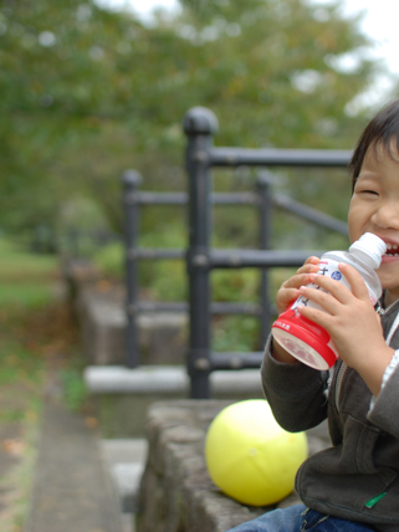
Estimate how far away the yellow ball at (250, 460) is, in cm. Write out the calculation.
Edges: (258, 399), (258, 507)
True size: about 28.5 cm
Size in the image = 507 - 399 = 108 px
Focal length: about 670 px
Depth = focal length * true size / size in the image = 670 * 28.5 / 108 = 176.8 cm
